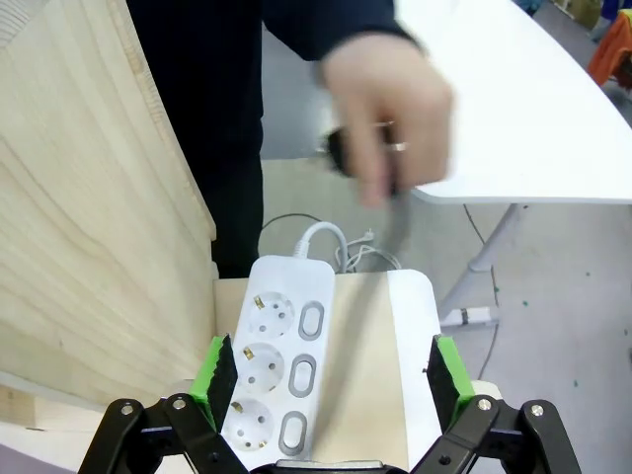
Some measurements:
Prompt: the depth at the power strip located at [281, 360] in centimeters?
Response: 24.7 cm

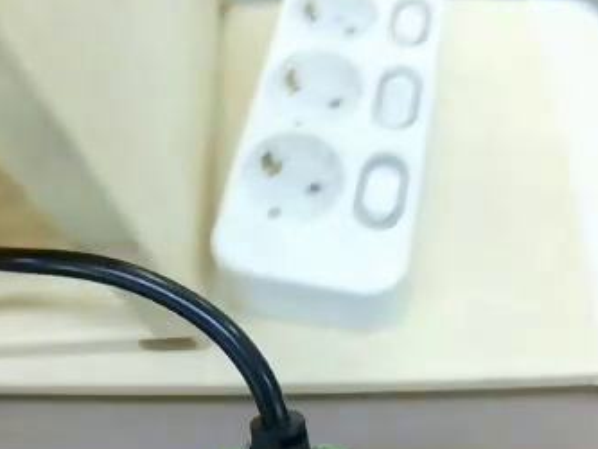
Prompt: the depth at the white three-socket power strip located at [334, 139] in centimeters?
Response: 24.1 cm

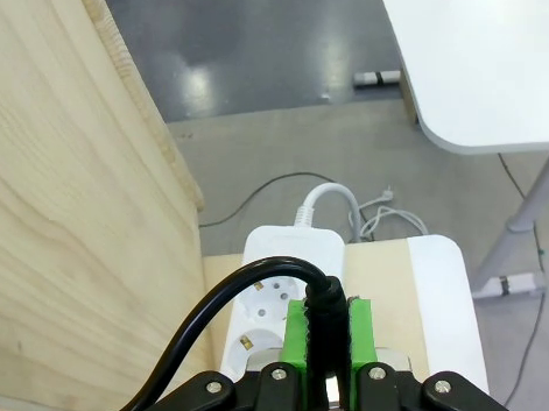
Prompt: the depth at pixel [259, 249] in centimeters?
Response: 28.1 cm

